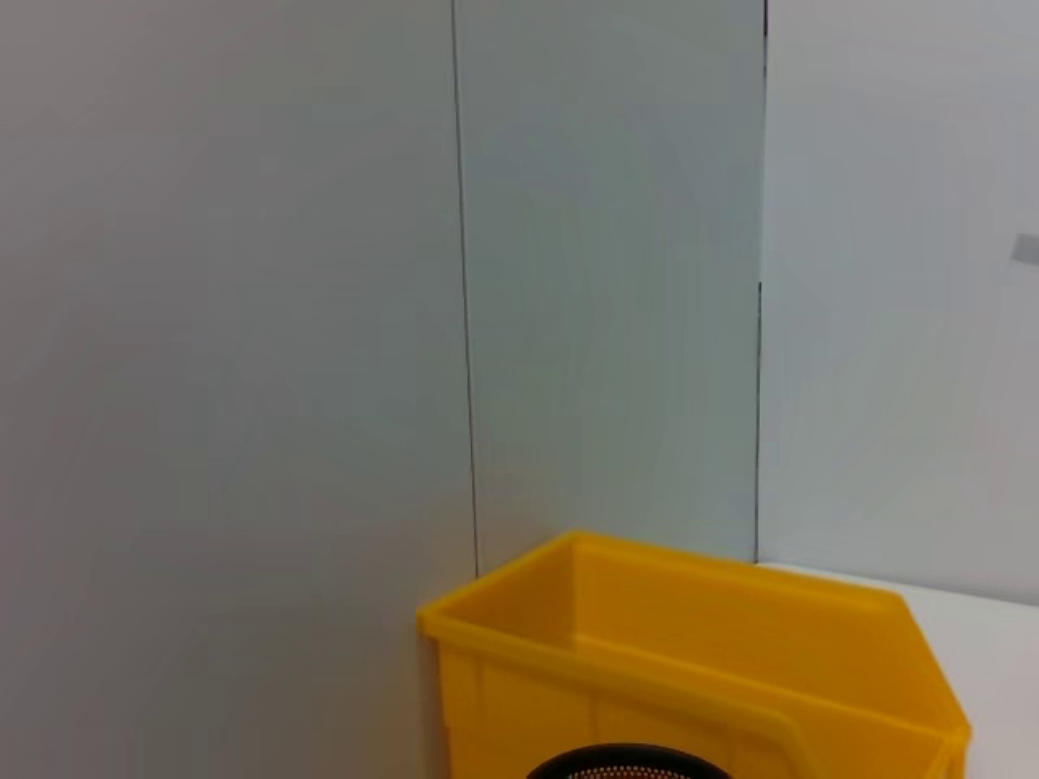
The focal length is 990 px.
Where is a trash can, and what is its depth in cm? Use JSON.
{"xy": [698, 651], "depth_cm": 52.6}
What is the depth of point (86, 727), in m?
0.323
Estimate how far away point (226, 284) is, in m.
0.353
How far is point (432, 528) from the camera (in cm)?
46.6
